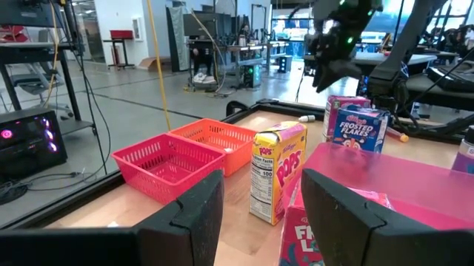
Prompt: how far is the hand from the orange bin near 221,137 at the finger tips
Response: Close to 410 mm.

Prompt: Looking at the gripper, is the yellow box near 276,171 off to its left or its right?
Response: Right, no doubt.

Prompt: Estimate how far the blue box near 361,127 sits to the left or right of the gripper tips.
Response: Approximately 189 mm to the right.

Prompt: Am I to the right of the red bin near 167,162, meaning I should slide left?
Response: yes

Prompt: Is the red bin near 167,162 still farther away than 400 mm along the line the tool tip is pointing?
Response: no

Prompt: find the forward offset of the yellow box near 276,171 from the fingertips along the tool axis
Response: 160 mm in the pointing direction.

Prompt: Would a 400 mm advance of the TCP along its approach vector fall short of the blue box near 361,127?
Response: no

